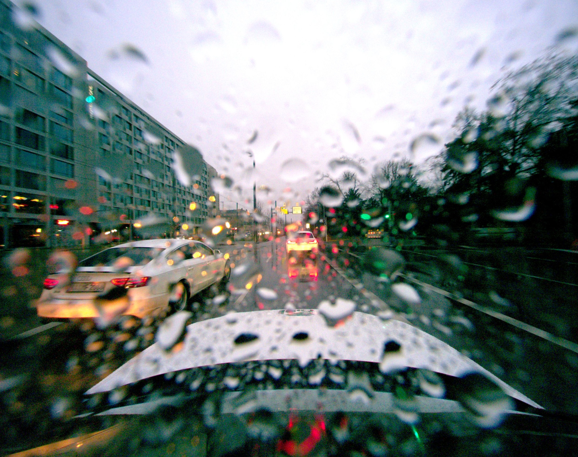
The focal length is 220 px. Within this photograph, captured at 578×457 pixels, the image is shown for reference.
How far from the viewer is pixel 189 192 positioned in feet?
250

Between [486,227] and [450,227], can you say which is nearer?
[486,227]

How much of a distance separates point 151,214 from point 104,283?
6300cm

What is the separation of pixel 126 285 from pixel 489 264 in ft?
36.3

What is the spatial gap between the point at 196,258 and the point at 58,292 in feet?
7.32

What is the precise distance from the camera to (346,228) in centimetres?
4049

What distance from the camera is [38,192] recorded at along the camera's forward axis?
33.7m

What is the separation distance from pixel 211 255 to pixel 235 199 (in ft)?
85.1

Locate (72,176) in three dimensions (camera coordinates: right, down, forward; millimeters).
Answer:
(-39785, -9015, 38960)

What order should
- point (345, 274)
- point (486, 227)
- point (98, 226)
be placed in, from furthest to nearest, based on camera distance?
1. point (98, 226)
2. point (486, 227)
3. point (345, 274)

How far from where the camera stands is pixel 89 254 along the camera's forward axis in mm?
2878

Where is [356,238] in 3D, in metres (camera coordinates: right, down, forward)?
(9.52, 1.67, 32.38)

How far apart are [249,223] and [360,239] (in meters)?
19.0

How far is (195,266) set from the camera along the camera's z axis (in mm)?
4537

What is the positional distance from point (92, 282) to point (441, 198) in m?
30.7

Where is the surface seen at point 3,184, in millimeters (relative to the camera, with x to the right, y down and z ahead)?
(-39665, -5792, 29569)

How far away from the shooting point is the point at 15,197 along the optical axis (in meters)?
30.8

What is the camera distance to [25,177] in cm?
3235

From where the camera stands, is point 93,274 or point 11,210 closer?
point 93,274

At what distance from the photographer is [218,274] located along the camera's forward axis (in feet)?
19.5

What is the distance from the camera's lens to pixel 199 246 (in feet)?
17.6

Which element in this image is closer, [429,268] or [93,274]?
[93,274]

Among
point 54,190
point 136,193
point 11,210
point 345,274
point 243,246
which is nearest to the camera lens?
point 345,274
